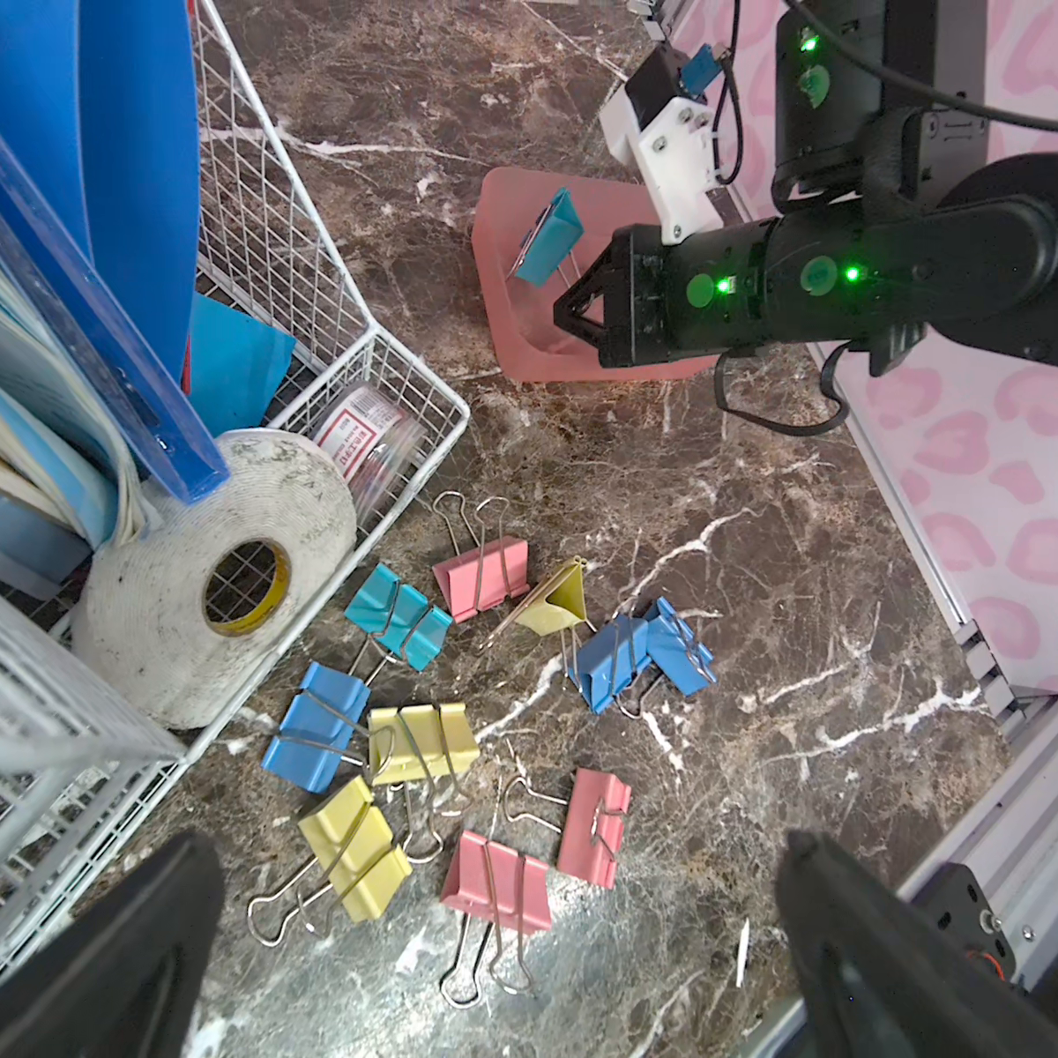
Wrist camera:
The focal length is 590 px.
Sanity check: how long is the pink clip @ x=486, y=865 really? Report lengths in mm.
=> End to end, the pink clip @ x=486, y=865 spans about 55mm.
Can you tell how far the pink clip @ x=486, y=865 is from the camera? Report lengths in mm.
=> The pink clip @ x=486, y=865 sits 297mm from the camera.
